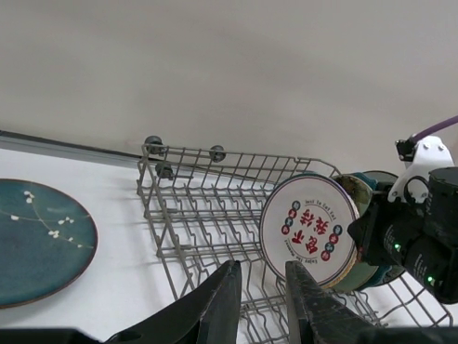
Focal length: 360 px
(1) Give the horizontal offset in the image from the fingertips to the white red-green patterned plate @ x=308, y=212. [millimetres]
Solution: right 56 mm
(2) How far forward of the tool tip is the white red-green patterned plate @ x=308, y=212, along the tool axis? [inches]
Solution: about 10.8 in
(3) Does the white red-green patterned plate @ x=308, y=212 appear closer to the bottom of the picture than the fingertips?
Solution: no
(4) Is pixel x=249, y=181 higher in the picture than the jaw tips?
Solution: yes
